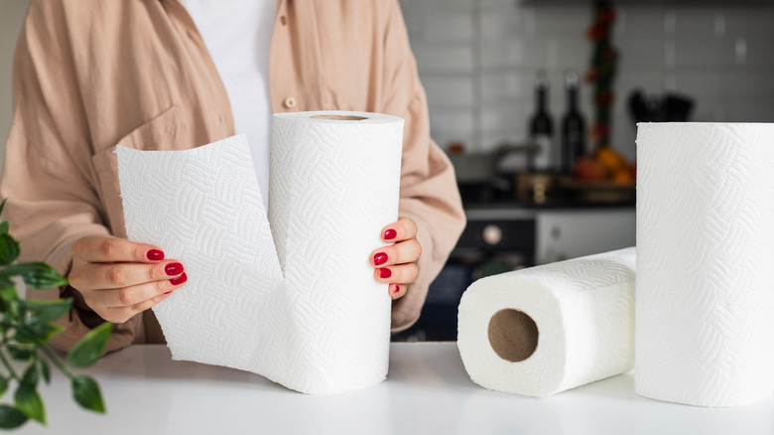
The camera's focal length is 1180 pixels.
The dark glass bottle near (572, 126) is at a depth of 3.45 m.
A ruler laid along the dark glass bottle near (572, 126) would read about 0.29 m.
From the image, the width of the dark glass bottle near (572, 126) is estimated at 0.07 m.
